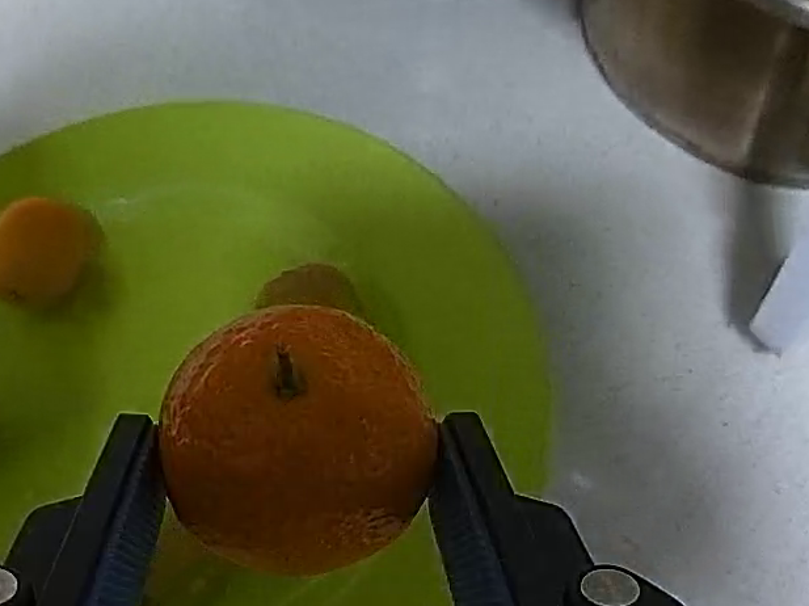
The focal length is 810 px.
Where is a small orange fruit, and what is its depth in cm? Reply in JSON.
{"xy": [295, 424], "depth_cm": 10.2}
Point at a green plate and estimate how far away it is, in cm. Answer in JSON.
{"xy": [207, 198], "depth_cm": 26.6}
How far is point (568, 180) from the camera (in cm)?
26.7
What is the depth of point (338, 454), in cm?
10.1
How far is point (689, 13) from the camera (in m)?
0.232
